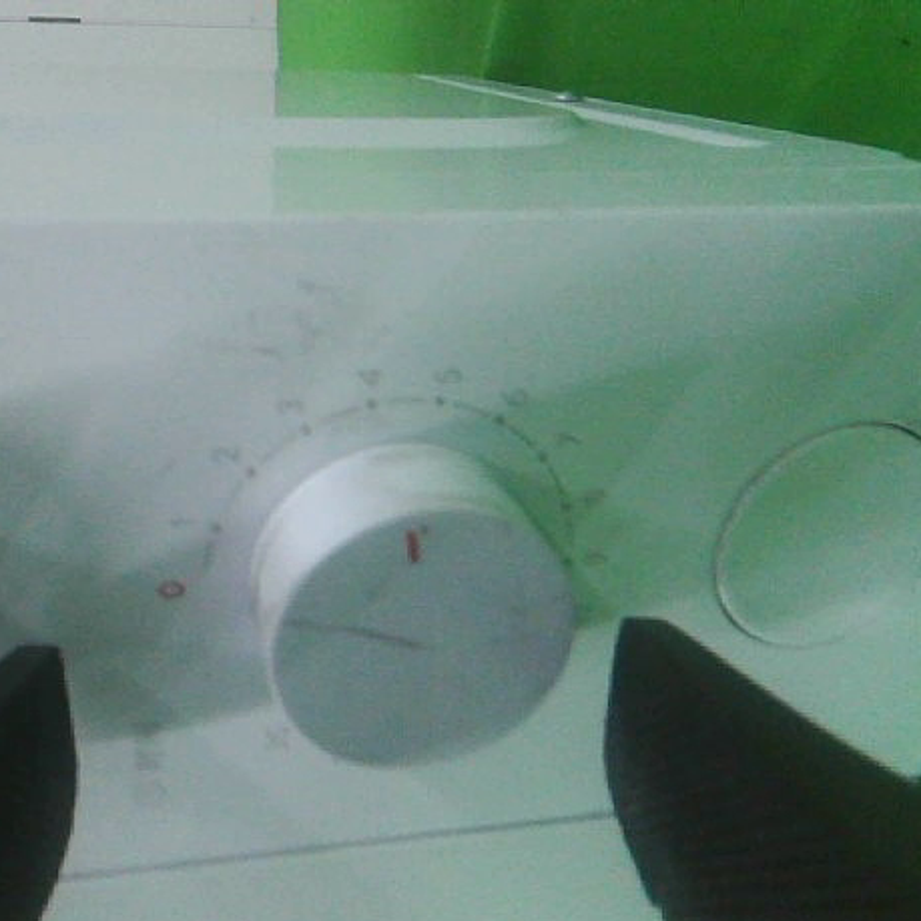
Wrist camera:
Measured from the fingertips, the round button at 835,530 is 7.0 centimeters away.
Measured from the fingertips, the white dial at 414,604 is 2.0 centimeters away.
